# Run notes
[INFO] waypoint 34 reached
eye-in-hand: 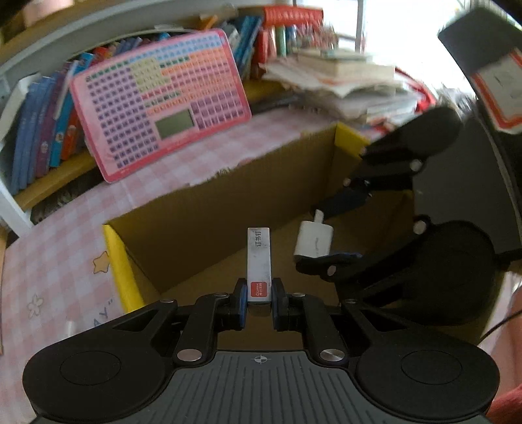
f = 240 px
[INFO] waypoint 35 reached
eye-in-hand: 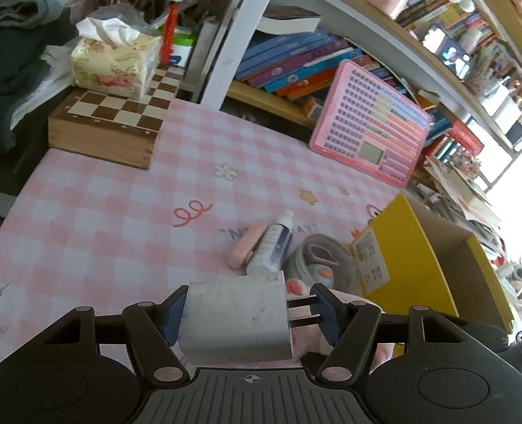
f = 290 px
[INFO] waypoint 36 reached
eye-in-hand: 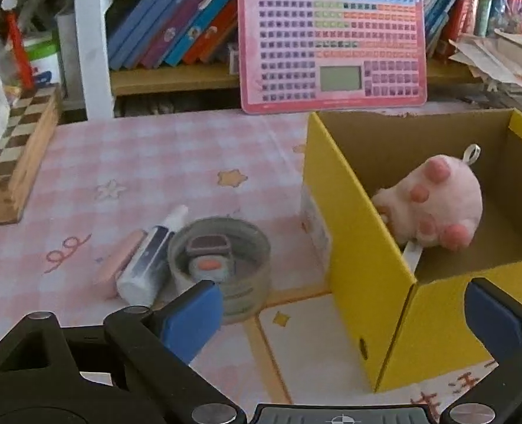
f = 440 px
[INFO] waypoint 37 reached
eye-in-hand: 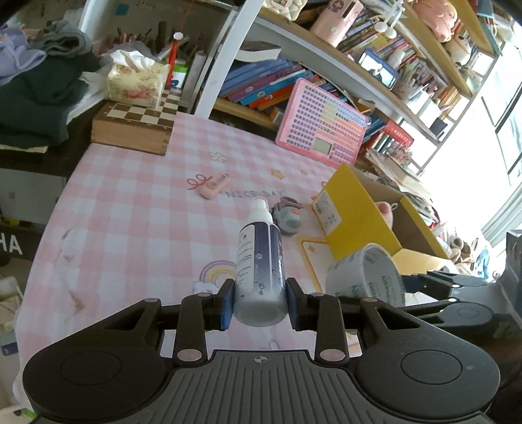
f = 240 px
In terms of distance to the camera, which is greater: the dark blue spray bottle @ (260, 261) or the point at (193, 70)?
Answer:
the point at (193, 70)
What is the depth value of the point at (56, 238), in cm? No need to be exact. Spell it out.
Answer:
twenty centimetres
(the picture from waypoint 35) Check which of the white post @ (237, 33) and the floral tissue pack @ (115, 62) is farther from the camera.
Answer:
the white post
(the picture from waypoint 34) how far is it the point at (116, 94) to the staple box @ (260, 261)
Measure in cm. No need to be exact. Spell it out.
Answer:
thirty-nine centimetres
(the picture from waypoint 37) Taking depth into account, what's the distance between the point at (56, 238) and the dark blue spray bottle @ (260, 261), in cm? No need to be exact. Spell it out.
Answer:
twenty-four centimetres
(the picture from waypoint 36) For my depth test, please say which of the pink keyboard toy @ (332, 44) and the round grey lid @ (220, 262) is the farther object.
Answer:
the pink keyboard toy
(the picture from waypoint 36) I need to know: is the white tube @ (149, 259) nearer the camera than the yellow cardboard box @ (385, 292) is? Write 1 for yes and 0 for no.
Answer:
0
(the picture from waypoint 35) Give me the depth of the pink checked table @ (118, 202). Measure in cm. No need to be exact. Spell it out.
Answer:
twenty-nine centimetres
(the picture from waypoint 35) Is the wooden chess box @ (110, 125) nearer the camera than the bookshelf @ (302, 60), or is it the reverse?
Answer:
the wooden chess box
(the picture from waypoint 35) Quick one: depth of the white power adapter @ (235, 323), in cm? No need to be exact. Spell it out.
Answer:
eleven centimetres
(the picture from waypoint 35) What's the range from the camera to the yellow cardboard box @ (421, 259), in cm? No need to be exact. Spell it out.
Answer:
twenty-nine centimetres
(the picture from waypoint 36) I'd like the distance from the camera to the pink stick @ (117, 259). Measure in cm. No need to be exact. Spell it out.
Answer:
thirty-seven centimetres
